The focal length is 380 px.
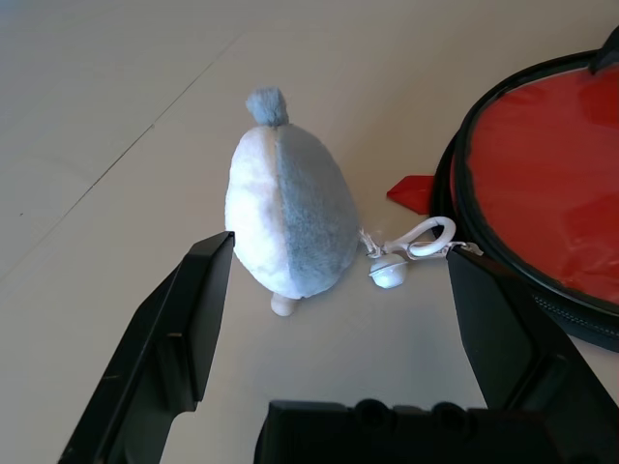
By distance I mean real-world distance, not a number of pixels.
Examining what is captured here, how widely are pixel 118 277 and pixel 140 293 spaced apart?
2.6 cm

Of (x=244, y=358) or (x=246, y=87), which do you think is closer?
(x=244, y=358)

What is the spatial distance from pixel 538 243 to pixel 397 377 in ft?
0.300

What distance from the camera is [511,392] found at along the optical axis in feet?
0.279

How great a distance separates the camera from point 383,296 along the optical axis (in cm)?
20.0

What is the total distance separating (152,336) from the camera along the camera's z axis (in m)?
0.076

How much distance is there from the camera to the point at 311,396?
18.4 centimetres

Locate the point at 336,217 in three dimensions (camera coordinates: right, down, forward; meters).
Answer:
(0.012, -0.007, 0.172)

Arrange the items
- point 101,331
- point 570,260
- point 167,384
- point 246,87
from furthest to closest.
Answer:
point 246,87, point 101,331, point 570,260, point 167,384

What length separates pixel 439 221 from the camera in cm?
19.9

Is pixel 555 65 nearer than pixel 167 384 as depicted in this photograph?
No

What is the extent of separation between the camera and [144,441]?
0.070 metres

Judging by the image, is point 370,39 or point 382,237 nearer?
point 382,237

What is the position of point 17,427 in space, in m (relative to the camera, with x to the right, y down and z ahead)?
(-0.169, 0.112, 0.220)

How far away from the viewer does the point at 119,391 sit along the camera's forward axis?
6.5cm

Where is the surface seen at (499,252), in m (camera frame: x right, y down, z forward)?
(0.087, 0.009, 0.174)

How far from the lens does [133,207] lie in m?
0.291

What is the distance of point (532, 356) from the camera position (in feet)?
0.257

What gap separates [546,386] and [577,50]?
0.258 meters

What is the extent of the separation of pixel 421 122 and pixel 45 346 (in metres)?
0.288

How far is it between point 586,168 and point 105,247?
0.303 meters

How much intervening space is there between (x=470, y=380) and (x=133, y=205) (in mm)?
255

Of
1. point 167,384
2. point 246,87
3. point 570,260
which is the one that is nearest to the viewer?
point 167,384
